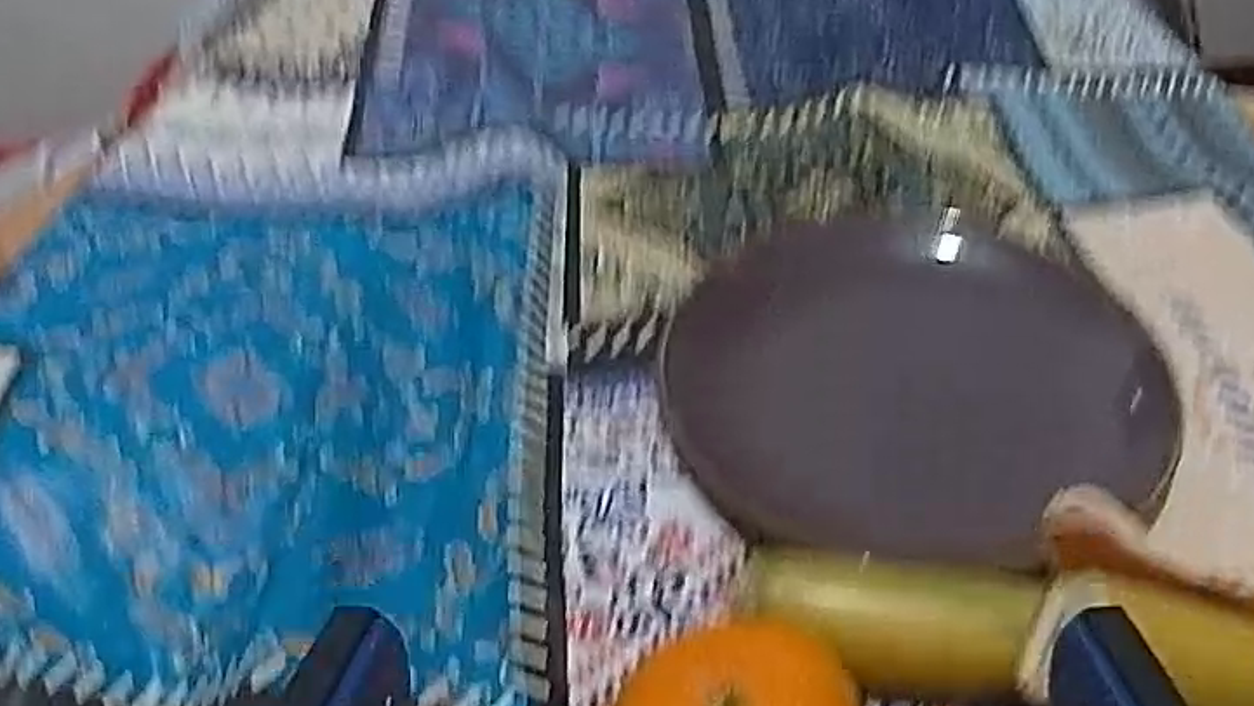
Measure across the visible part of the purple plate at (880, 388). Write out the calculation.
Real span ≈ 19.5 cm
Opposite edges: (659, 364), (1179, 407)
Span in the image = √((1179 − 659)² + (407 − 364)²) = 522 px
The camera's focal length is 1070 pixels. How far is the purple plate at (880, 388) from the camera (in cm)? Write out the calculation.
Depth = focal length × real span ÷ span in the image = 1070 × 19.5 ÷ 522 = 40.0 cm
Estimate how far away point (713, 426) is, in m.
0.372
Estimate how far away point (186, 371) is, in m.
0.362
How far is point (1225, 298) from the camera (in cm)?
45.5
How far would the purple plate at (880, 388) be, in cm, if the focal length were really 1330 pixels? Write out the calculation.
Depth = focal length × real span ÷ span in the image = 1330 × 19.5 ÷ 522 = 49.7 cm
